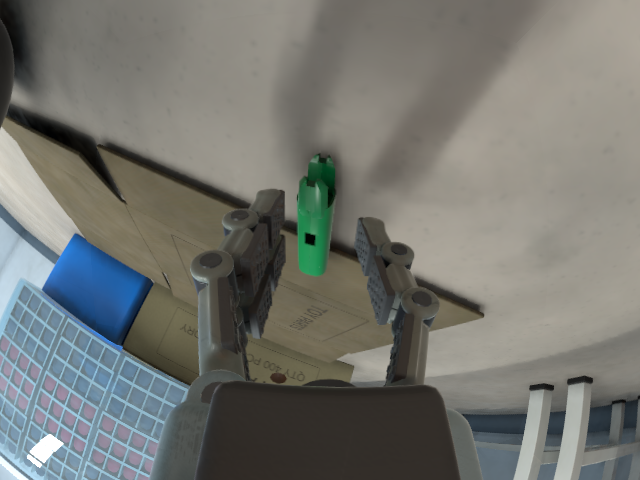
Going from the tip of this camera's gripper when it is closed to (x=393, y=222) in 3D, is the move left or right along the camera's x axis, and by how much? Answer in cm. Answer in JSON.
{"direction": "right", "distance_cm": 5.0}

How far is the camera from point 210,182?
0.222 metres

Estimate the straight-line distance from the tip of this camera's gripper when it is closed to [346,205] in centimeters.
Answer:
5.6

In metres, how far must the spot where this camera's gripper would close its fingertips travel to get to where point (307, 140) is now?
0.057

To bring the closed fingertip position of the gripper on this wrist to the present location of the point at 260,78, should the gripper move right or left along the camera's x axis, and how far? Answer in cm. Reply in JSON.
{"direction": "left", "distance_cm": 3.0}

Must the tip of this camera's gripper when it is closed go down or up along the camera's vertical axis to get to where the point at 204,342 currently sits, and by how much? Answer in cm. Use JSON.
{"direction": "down", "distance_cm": 2.8}

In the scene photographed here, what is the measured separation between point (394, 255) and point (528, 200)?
9.2 cm

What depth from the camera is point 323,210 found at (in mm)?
163

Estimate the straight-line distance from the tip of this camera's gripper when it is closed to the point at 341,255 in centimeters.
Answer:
8.8

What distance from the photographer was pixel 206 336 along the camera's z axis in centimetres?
7.1

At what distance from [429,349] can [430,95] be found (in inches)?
15.64

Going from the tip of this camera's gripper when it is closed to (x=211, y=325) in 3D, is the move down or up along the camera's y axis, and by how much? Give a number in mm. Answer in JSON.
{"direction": "down", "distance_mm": 23}

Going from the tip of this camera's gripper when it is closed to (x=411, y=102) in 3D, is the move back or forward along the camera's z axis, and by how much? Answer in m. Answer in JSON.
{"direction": "back", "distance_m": 0.028}

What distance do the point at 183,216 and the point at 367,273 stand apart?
0.216 metres

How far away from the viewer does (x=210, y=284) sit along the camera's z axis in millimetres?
83

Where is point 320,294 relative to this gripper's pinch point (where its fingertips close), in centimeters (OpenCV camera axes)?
(0.0, 6.4, 18.6)

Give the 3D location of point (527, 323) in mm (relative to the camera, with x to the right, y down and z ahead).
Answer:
(223, 90, 249)

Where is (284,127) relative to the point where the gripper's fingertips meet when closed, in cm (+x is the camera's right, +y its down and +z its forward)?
(-2.0, -6.2, 0.8)

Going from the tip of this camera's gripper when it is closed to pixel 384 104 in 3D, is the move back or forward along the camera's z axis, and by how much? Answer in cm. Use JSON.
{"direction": "back", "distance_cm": 2.2}

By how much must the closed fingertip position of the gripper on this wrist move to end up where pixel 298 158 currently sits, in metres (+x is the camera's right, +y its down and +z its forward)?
(-0.013, -0.048, 0.026)
